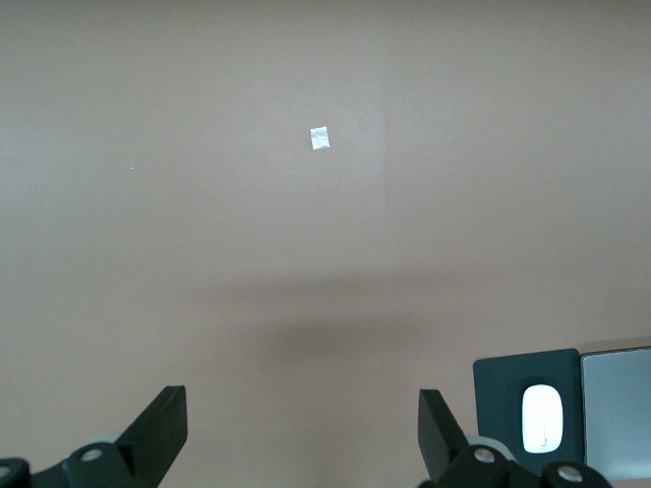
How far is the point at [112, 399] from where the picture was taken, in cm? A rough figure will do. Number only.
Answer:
63
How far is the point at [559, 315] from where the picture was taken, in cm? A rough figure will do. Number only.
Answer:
59
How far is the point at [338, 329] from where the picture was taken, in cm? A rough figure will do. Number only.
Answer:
60
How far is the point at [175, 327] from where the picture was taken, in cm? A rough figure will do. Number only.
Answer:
61
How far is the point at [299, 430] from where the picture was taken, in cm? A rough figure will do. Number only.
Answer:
63
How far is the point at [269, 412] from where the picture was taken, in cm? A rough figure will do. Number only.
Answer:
62
